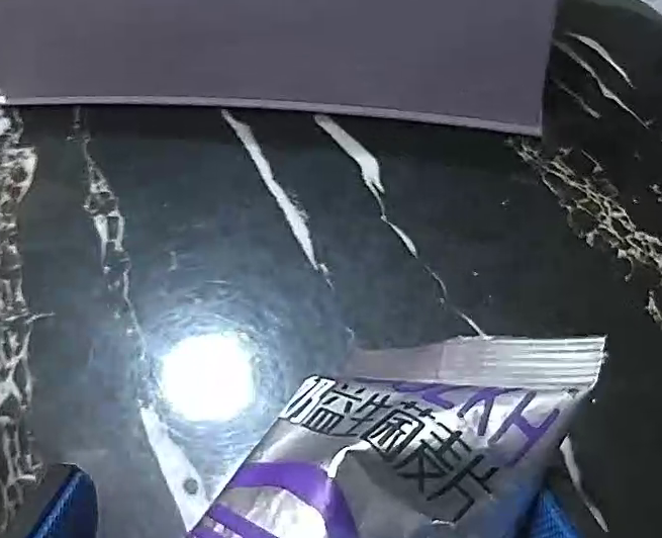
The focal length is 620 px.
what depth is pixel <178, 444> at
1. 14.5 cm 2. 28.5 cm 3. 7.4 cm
1

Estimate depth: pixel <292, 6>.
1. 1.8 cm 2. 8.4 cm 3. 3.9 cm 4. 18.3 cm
4

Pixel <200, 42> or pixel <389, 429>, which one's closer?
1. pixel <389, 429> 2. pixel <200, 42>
1

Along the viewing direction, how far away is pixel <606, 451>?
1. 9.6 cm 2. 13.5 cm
2

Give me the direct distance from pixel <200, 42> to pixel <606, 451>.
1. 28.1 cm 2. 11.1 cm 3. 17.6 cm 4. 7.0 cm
3

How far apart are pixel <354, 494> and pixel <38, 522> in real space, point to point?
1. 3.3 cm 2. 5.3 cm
2

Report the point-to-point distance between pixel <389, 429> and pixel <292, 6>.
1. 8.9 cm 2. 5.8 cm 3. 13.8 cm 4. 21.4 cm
3

